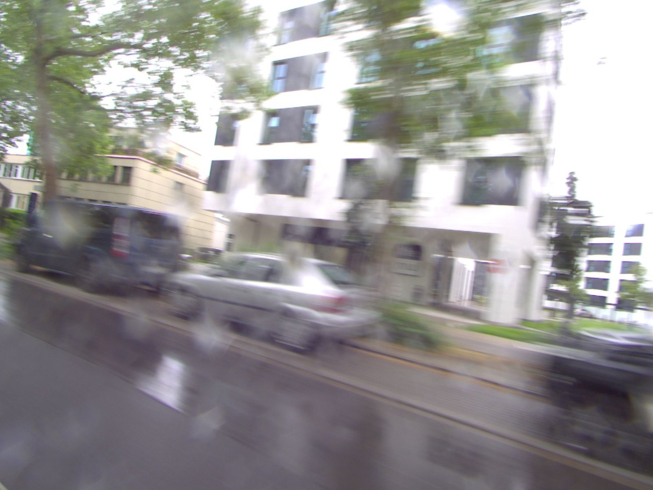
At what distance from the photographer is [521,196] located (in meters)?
16.9

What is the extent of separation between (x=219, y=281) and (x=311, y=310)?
2.05m

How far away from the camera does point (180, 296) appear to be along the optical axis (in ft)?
25.5

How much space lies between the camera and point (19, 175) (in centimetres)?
3990

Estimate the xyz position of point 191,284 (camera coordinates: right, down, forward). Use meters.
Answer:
(-2.51, 0.71, 7.58)

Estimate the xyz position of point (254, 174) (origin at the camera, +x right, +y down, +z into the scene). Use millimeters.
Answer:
(-4482, -4221, 25432)

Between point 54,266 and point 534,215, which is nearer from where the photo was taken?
point 54,266

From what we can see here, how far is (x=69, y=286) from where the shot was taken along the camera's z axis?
9928 millimetres

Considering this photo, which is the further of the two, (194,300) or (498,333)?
(498,333)

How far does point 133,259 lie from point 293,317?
4552 mm

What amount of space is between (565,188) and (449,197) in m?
5.79

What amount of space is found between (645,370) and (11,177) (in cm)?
5001

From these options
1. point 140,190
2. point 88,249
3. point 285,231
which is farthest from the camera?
point 140,190

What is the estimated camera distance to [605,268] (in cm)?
6958

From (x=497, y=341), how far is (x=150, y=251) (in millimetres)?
9121

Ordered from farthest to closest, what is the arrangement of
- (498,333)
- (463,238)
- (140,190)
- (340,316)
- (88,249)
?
(140,190)
(463,238)
(498,333)
(88,249)
(340,316)

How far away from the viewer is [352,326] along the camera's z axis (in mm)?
6421

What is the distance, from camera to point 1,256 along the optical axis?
40.8 ft

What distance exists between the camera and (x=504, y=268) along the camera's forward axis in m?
15.6

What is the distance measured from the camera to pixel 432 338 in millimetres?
7753

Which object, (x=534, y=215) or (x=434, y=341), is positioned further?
(x=534, y=215)

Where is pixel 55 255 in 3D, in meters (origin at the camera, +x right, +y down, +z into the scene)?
(-6.55, 0.24, 10.01)

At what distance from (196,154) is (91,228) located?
32.5 m
